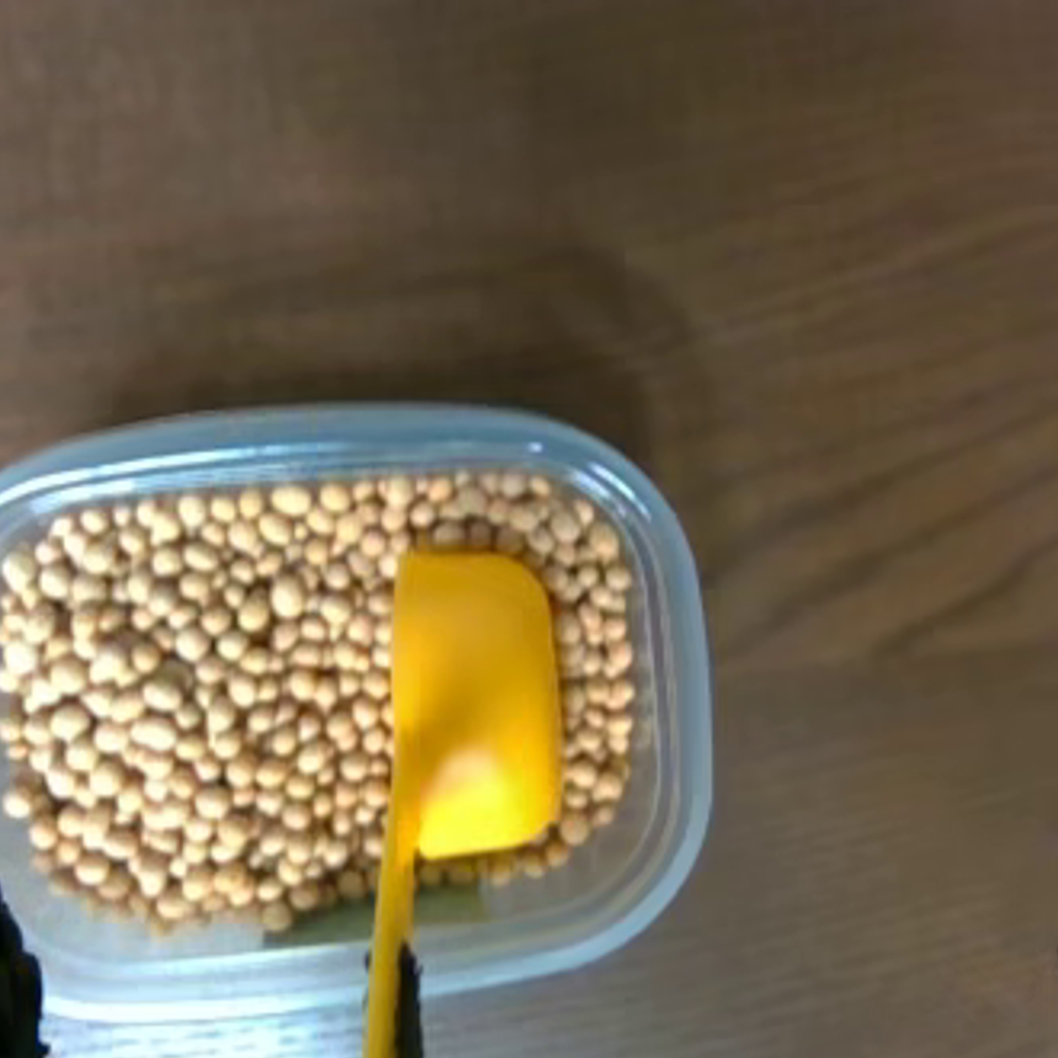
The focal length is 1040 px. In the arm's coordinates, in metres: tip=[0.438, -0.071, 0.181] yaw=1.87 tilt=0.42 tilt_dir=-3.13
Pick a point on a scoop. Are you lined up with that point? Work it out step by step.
Scoop: at (476, 655)
Where the gripper would land: (443, 734)
Gap right in the image ~ 0.006 m
Gap up in the image ~ 0.016 m
Image right, in the arm's axes = (cos(yaw), sin(yaw)) = (cos(1.87), sin(1.87)) = (-0.295, 0.956)
Image up, in the arm's axes = (-sin(yaw), cos(yaw)) = (-0.956, -0.295)
Move = gap right * image right + gap up * image up = 0.006 * (-0.295, 0.956) + 0.016 * (-0.956, -0.295) = (-0.017, 0.001) m
New position = tip + move = (0.438, -0.071) + (-0.017, 0.001) = (0.421, -0.070) m
Distance to move = sqrt((-0.017)**2 + 0.001**2) = 0.017 m
Lined up (within 0.02 m)? 0.017 < 0.02, so yes
